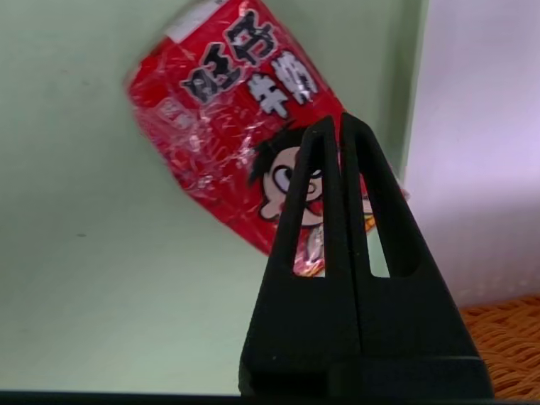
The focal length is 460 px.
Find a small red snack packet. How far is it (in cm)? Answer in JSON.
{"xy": [228, 91], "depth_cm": 13.6}
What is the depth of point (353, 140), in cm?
11.3
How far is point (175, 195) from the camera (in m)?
0.17
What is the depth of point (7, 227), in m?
0.15
